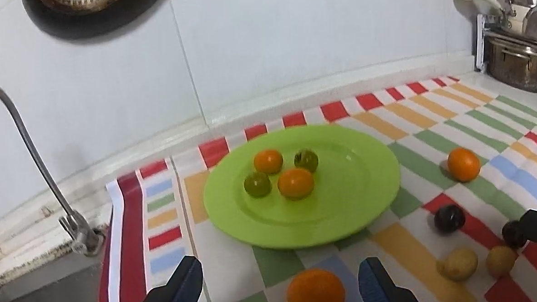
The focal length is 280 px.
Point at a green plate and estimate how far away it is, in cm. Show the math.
Location: (357, 173)
Edges: (204, 200), (399, 172)
Apparent size = √((399 - 204)² + (200 - 172)²) = 197 px
True size ≈ 21.2 cm
Depth = focal length · true size / apparent size = 280 · 21.2 / 197 = 30.1 cm
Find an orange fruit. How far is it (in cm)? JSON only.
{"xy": [315, 294], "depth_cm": 17.0}
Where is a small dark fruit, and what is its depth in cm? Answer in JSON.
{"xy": [448, 218], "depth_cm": 21.0}
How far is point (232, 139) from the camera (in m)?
0.41
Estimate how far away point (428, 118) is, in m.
0.40
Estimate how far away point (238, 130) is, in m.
0.42
